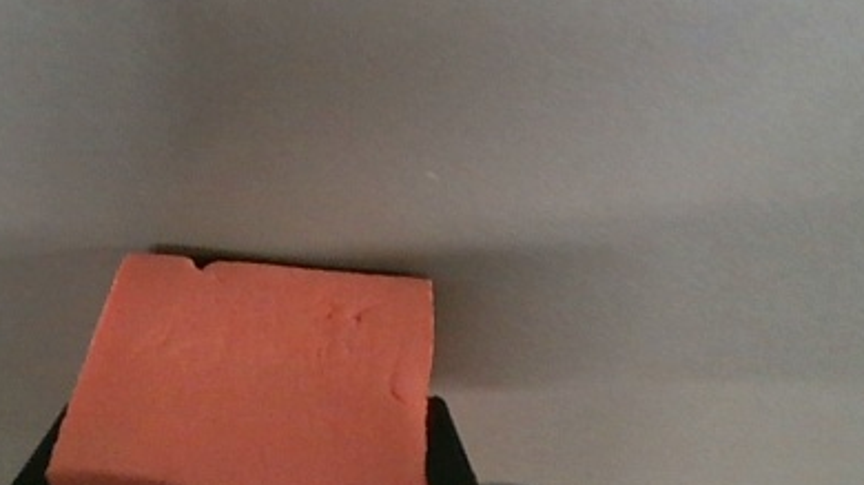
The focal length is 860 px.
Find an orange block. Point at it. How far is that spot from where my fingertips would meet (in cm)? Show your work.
Where the fingertips would meet: pixel (257, 441), depth ≈ 16.4 cm
Orange block: pixel (235, 475), depth ≈ 12.4 cm
Forward = object depth - fingertip depth = 12.4 - 16.4 = -4.0 cm
Right of the fingertips ≈ 0.0 cm
Down from the fingertips ≈ -1.0 cm
Distance = √(forward² + right² + down²) = √((-4.0)² + 0.0² + (-1.0)²) = 4.1 cm
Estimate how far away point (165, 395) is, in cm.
13.4
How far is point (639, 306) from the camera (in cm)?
15.8
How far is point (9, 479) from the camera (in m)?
0.19
